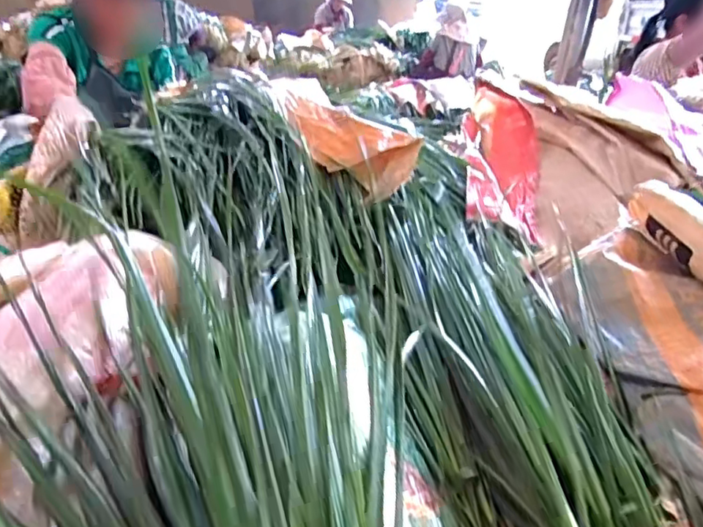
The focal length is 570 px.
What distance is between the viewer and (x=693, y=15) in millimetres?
2216

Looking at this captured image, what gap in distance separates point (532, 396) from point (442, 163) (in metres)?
0.50

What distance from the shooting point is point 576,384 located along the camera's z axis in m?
0.55

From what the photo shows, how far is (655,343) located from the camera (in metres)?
0.60

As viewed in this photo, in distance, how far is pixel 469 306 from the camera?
67.1 centimetres

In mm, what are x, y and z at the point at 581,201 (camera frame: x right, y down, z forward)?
(417, -112, 1040)

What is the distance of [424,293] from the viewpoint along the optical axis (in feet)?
2.19

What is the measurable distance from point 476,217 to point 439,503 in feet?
1.57

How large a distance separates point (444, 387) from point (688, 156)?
765mm

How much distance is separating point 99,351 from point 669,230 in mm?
660

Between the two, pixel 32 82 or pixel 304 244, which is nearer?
pixel 304 244

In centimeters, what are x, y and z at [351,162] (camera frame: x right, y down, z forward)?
(0.1, -14.5, 82.5)

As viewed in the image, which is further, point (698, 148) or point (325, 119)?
point (698, 148)

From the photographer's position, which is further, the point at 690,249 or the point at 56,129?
the point at 56,129

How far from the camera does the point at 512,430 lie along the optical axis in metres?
0.54

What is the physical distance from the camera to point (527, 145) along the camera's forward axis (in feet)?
3.77

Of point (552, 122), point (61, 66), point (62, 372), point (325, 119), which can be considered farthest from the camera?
point (61, 66)

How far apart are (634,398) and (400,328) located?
0.24 m

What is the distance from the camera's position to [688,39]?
2284 millimetres

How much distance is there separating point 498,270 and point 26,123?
3.026 feet

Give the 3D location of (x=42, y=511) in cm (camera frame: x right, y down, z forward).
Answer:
(-20.0, 16.0, 37.1)

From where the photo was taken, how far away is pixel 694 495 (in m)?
0.48

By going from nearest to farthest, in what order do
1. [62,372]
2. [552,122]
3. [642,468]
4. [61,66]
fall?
[62,372] < [642,468] < [552,122] < [61,66]
